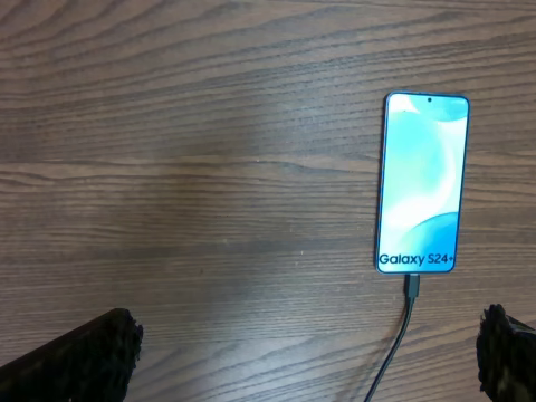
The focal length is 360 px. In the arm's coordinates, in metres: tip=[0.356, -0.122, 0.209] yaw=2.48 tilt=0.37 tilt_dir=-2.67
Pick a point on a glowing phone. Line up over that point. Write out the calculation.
Glowing phone: at (422, 184)
Going straight down, the gripper lands at: (270, 210)
Gap right in the image ≈ 0.131 m
Gap up in the image ≈ 0.022 m
Image right, in the arm's axes = (cos(yaw), sin(yaw)) = (cos(2.48), sin(2.48)) = (-0.789, 0.614)
Image up, in the arm's axes = (-sin(yaw), cos(yaw)) = (-0.614, -0.789)
Move = gap right × image right + gap up × image up = 0.131 × (-0.789, 0.614) + 0.022 × (-0.614, -0.789) = (-0.117, 0.063) m
Goal = tip + move = (0.356, -0.122) + (-0.117, 0.063) = (0.239, -0.059) m
Distance to move = √((-0.117)² + 0.063²) = 0.133 m
Already lined up (within 0.02 m)? 0.133 ≥ 0.02, so no
